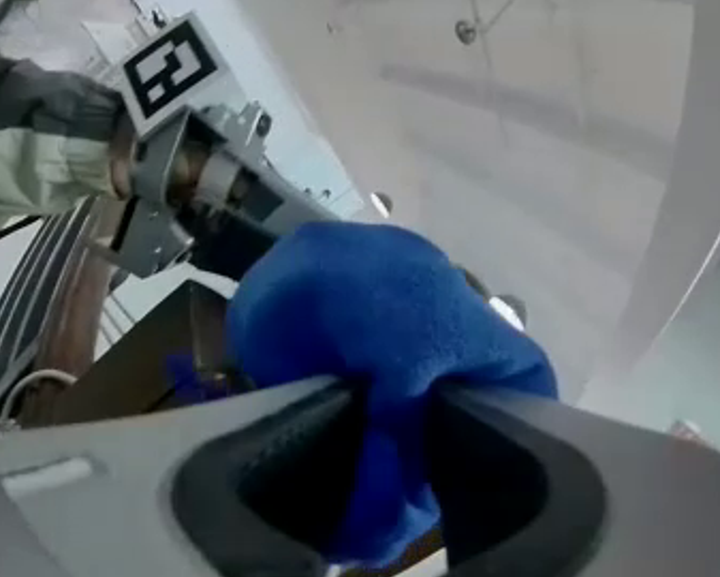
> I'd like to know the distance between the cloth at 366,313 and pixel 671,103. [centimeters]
238.1 centimeters
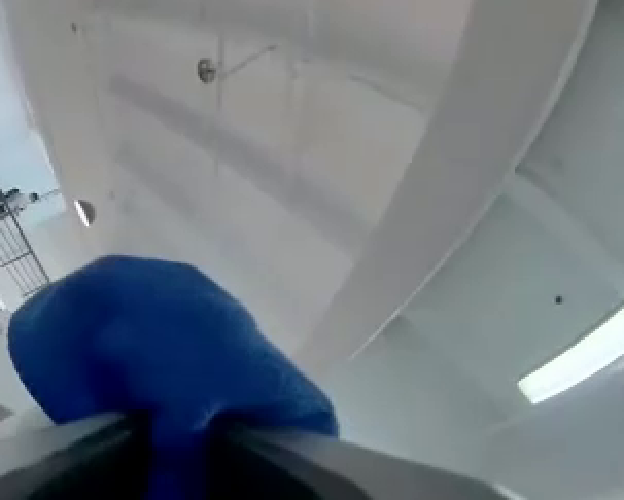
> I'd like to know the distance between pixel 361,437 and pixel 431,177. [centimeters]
263.0 centimeters
